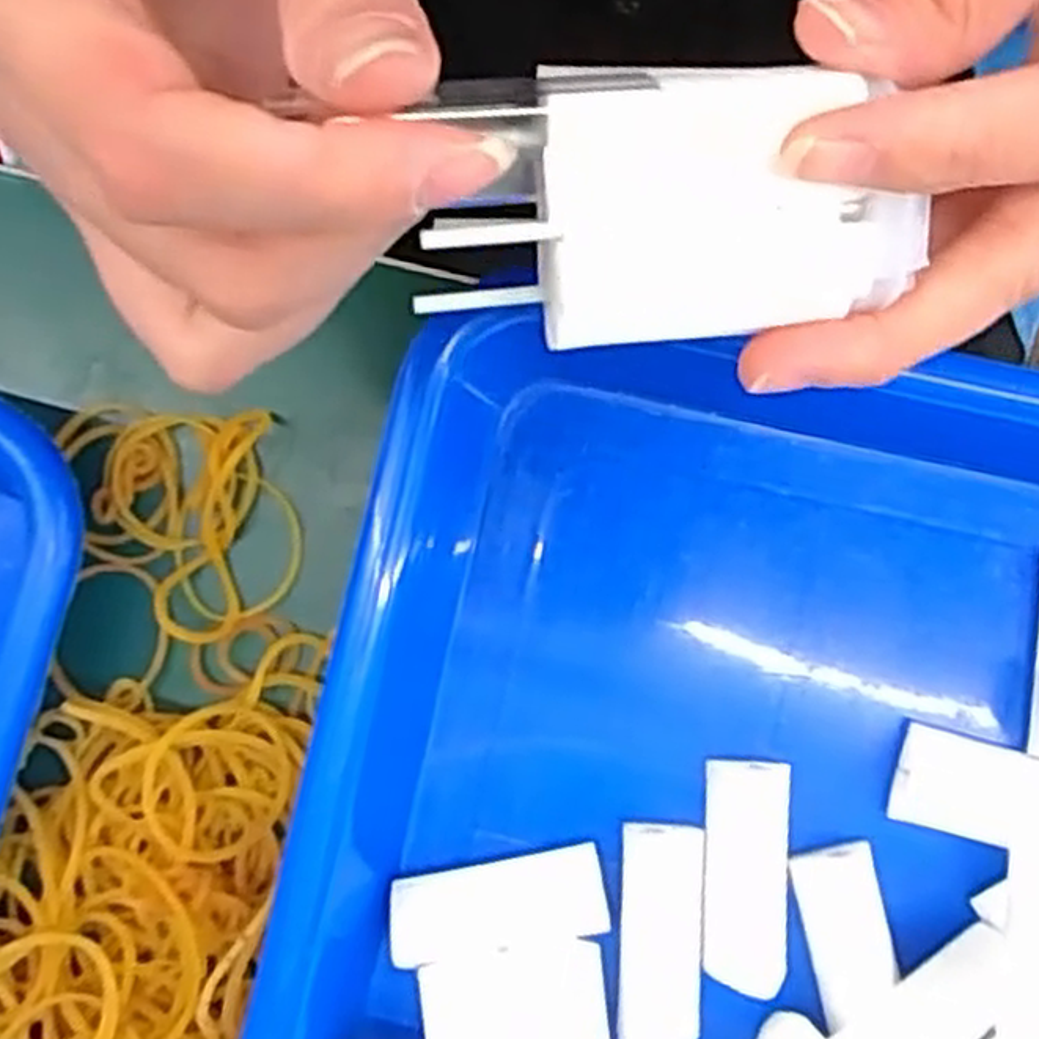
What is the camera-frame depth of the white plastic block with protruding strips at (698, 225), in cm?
15.7
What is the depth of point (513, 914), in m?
0.238
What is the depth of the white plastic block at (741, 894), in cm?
23.9
